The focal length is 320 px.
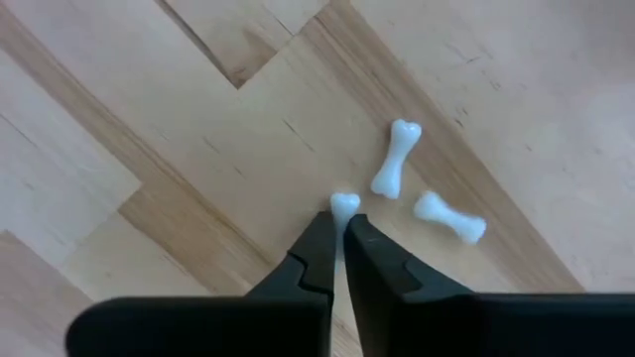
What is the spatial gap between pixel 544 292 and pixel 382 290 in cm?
9.0

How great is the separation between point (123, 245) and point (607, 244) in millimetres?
172

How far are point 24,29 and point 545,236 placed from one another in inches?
7.16

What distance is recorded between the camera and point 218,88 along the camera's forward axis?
10.0 centimetres

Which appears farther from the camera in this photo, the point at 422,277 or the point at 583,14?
the point at 583,14

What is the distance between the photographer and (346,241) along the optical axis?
0.10 m

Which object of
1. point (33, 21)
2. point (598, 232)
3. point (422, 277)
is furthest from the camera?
point (598, 232)

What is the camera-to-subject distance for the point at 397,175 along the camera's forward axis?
0.343ft

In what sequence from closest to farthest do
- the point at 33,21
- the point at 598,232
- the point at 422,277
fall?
the point at 422,277 → the point at 33,21 → the point at 598,232

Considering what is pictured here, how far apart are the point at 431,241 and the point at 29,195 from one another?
13.4cm

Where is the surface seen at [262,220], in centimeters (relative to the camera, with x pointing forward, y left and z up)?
(10.8, 1.7, -1.5)

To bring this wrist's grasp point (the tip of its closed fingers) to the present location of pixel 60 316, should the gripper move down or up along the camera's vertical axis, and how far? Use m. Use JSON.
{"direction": "down", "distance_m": 0.031}

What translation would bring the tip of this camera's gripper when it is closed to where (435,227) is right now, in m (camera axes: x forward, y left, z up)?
(0.002, -0.031, 0.001)

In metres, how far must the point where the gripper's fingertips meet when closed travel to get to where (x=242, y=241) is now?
0.04

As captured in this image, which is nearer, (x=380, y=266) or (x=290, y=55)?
(x=380, y=266)

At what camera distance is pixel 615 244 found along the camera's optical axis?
11.6cm

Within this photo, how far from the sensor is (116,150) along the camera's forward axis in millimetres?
102

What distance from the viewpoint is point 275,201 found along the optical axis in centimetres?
10.7

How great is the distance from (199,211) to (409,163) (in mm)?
71

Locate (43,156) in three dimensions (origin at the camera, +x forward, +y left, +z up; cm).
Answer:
(10.1, 8.6, 0.6)

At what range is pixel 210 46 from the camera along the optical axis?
0.10m

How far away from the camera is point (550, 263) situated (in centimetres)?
11.6

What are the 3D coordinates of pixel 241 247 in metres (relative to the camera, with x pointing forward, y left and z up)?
(0.110, 0.025, -0.024)

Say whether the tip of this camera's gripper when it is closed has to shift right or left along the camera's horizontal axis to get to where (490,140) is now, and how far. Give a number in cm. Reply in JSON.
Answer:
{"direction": "right", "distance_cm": 4.8}

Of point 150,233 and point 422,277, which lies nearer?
point 422,277

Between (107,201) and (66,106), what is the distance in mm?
32

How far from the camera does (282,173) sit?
10.6cm
